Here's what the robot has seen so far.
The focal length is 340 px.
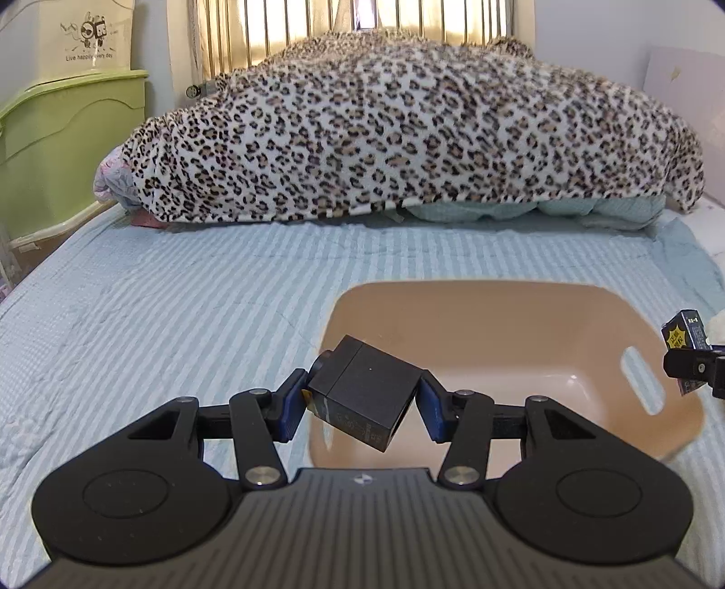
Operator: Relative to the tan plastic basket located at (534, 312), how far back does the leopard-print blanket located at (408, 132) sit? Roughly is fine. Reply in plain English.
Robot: Looks like 24 cm.
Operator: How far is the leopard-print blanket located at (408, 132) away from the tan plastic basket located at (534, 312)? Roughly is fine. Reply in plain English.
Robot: It comes to 40 cm.
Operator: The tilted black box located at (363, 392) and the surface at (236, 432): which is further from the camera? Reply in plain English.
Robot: The tilted black box located at (363, 392) is further.
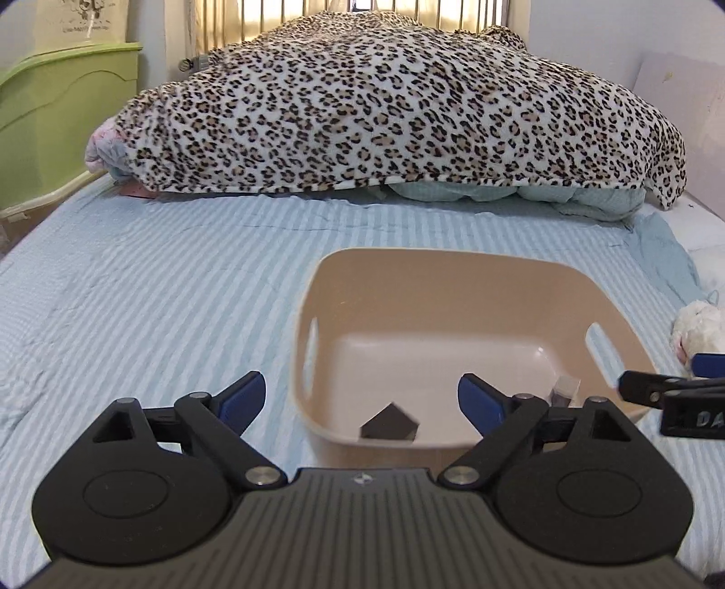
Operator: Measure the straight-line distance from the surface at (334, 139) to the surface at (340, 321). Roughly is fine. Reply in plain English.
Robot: Estimated: 39 cm.
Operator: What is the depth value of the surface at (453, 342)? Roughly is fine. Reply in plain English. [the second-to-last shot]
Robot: 33 cm or so.
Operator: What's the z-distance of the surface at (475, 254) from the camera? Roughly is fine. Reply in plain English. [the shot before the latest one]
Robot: Roughly 56 cm.
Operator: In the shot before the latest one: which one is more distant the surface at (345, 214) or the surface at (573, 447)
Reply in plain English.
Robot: The more distant is the surface at (345, 214).
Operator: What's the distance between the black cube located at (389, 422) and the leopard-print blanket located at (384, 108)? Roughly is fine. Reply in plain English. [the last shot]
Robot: approx 53 cm
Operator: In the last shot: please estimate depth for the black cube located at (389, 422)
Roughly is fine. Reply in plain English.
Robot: The depth is 28 cm.
